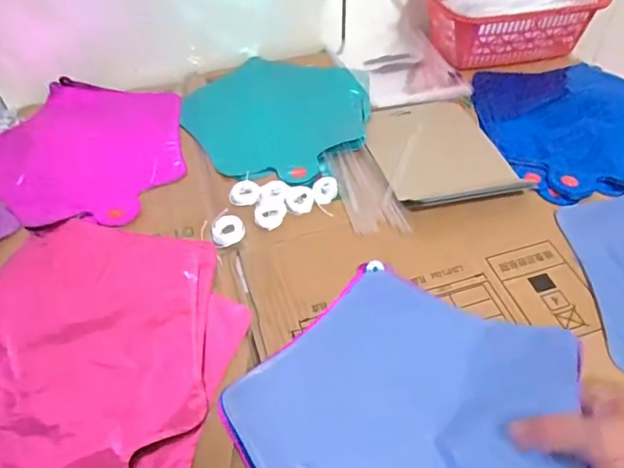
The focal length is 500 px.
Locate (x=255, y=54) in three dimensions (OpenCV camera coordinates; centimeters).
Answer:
(-8.1, -25.6, 70.6)

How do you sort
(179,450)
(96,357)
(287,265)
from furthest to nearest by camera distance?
(287,265) → (96,357) → (179,450)

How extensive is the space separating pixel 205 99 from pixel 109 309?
1.036ft

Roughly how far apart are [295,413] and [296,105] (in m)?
0.386

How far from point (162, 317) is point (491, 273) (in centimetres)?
27.5

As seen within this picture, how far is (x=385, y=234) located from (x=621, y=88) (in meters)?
0.399

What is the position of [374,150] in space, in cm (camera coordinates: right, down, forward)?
(6.6, -8.9, 52.5)

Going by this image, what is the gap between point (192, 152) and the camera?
55.4cm

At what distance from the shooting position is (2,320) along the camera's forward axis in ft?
1.316

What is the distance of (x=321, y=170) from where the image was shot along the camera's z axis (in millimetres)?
510

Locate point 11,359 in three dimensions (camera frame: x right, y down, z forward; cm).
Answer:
(-22.7, 9.5, 37.5)

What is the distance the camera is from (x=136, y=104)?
2.070ft

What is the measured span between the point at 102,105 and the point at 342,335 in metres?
0.458

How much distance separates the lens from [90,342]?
379mm

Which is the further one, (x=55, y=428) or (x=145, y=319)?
(x=145, y=319)

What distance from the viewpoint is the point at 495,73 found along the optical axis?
2.128 ft

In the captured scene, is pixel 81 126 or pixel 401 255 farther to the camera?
pixel 81 126

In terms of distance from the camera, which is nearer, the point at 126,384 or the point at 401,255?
the point at 126,384

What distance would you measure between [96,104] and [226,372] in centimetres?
44.1

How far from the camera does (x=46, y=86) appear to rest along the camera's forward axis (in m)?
0.643

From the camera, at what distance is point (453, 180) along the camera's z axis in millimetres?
486

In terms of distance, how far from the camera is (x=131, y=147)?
56.7cm

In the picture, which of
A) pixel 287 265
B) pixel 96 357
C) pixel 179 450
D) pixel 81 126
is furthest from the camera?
pixel 81 126
